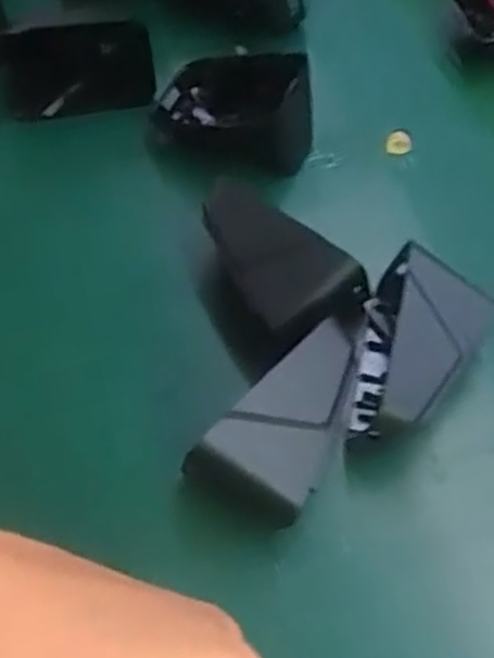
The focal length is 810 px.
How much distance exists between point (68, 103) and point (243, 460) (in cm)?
20.5

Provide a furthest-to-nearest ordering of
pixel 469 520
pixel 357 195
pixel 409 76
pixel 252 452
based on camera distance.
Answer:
pixel 409 76, pixel 357 195, pixel 469 520, pixel 252 452

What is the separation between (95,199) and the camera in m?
0.366

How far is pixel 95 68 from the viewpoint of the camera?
37.1 cm

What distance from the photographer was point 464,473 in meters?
0.286

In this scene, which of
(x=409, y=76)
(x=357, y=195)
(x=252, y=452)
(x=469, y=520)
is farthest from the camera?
(x=409, y=76)

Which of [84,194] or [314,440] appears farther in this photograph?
[84,194]

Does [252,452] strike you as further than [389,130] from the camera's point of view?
No

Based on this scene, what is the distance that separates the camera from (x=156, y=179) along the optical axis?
0.362 meters

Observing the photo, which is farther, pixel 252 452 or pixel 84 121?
pixel 84 121

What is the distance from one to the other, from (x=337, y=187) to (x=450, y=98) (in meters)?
0.083

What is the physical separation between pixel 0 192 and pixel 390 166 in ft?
0.576

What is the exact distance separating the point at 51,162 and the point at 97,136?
24 mm

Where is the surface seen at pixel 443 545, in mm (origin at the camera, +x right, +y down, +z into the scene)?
(66, 72, 281)

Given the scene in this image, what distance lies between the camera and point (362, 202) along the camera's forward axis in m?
0.342

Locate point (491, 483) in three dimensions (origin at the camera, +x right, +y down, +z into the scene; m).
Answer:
(0.084, 0.053, 0.285)

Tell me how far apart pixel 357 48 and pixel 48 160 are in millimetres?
160

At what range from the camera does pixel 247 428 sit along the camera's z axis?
0.257 m

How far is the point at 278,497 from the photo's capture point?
0.845 feet

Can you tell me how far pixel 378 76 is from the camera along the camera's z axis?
38.1 cm

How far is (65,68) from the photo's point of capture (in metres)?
0.371

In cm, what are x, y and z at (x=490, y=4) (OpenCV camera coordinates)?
(11.8, -15.7, 38.3)

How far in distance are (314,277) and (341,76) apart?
14.1cm
